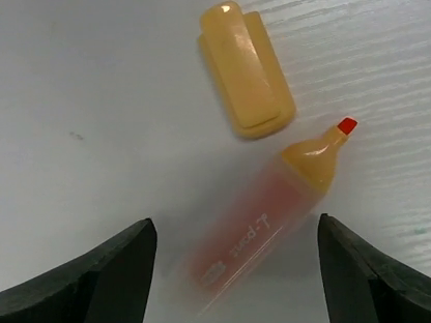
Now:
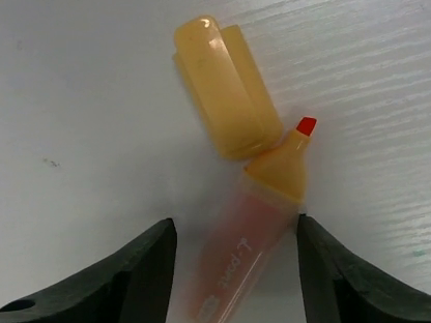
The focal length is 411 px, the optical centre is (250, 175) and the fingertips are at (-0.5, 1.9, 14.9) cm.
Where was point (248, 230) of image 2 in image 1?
[268, 208]
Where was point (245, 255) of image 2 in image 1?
[261, 230]
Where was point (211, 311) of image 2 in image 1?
[217, 275]
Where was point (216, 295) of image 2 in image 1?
[224, 262]
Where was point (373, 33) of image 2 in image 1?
[381, 21]
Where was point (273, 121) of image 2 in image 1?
[286, 99]
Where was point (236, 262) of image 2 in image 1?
[252, 235]
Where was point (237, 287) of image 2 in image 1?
[247, 258]
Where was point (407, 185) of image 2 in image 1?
[416, 182]
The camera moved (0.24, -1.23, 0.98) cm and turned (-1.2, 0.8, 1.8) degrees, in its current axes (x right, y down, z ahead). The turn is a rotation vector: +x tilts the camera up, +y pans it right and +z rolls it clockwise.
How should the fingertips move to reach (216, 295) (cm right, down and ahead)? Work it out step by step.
In image 1: (224, 262)
Lens distortion: small
With the camera's turn undone = (224, 262) rotated by (1.2, -0.8, -1.8) degrees = (221, 254)
Shift in y = 254 - 295 = -41 px
Pixels from centre = 254 - 175 = 79 px
Depth = (focal length × move down - pixels from centre × move ahead) / shift = (411 × (-1.23) - 79 × 0.98) / (-41) = (-505.53 - 77.42) / (-41) = -582.95 / (-41) = 14.2 cm
Right of the camera = (x - centre x) × depth / focal length = (216 - 250) × 14.2 / 411 = -1.2 cm
Down from the camera = (y - centre y) × depth / focal length = (295 - 175) × 14.2 / 411 = 4.1 cm
Offset = (right, down, depth) - fingertips = (-1.2, 4.1, 14.2) - (-0.5, 1.9, 14.9) = (-0.7, 2.2, -0.7) cm
Between the fingers? yes
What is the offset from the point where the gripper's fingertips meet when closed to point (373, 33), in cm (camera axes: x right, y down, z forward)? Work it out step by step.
In image 1: (381, 21)
Lens distortion: small
With the camera's turn undone = (381, 21) rotated by (1.2, -0.8, -1.8) degrees = (371, 8)
Shift in y = 8 - 33 = -25 px
Pixels from centre = 8 - 175 = -167 px
Depth = (focal length × move down - pixels from centre × move ahead) / shift = (411 × (-1.23) - (-167) × 0.98) / (-25) = (-505.53 - (-163.66)) / (-25) = -341.87 / (-25) = 13.7 cm
Right of the camera = (x - centre x) × depth / focal length = (373 - 250) × 13.7 / 411 = 4.1 cm
Down from the camera = (y - centre y) × depth / focal length = (33 - 175) × 13.7 / 411 = -4.7 cm
Offset = (right, down, depth) - fingertips = (4.1, -4.7, 13.7) - (-0.5, 1.9, 14.9) = (4.6, -6.6, -1.2) cm
Between the fingers? no
